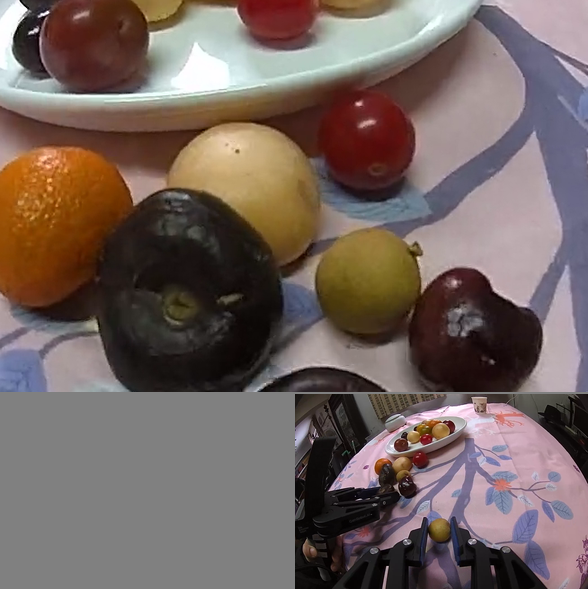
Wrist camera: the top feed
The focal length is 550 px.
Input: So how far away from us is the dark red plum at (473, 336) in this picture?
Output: approximately 119 millimetres
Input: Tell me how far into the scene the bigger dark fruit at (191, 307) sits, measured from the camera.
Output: approximately 117 millimetres
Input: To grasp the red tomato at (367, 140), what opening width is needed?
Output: approximately 30 millimetres
